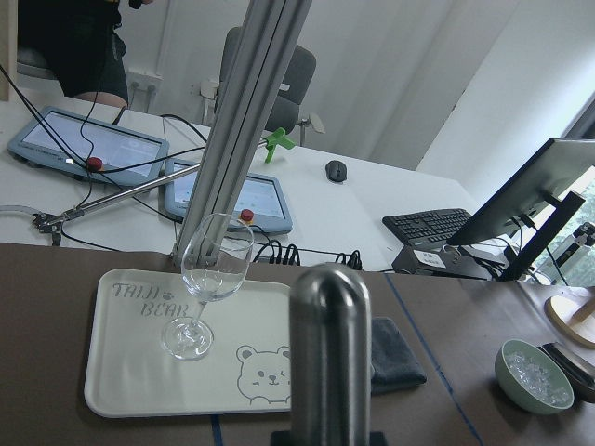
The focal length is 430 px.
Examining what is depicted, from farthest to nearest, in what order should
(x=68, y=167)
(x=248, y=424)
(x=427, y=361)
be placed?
1. (x=68, y=167)
2. (x=427, y=361)
3. (x=248, y=424)

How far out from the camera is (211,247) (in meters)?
0.48

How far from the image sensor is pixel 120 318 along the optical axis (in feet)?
1.90

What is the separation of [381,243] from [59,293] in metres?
0.83

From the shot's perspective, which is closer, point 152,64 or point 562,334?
point 562,334

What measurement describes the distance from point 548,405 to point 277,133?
36.38 inches

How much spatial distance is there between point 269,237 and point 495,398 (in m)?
0.56

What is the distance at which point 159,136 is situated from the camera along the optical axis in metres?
1.20

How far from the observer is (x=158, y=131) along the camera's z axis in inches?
47.99

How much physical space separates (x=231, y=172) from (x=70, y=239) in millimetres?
390

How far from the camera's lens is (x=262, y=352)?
2.036 ft

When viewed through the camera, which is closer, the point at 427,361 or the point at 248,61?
the point at 248,61

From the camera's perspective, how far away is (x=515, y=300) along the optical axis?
101.5cm

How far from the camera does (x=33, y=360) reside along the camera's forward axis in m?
0.49

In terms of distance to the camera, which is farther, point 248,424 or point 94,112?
point 94,112

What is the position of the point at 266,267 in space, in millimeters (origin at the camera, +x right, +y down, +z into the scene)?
(-57, 74, 773)

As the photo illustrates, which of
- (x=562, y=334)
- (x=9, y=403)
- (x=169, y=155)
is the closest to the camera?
(x=9, y=403)

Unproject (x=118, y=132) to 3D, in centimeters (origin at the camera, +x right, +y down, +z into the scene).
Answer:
(-45.5, -23.6, 109.7)

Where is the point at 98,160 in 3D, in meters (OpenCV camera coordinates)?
(-0.435, -0.142, 0.942)

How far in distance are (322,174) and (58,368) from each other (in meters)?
1.04

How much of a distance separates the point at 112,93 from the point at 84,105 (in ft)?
0.57

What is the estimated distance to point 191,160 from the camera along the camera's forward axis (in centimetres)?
115.6

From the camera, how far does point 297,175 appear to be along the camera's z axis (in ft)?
4.39
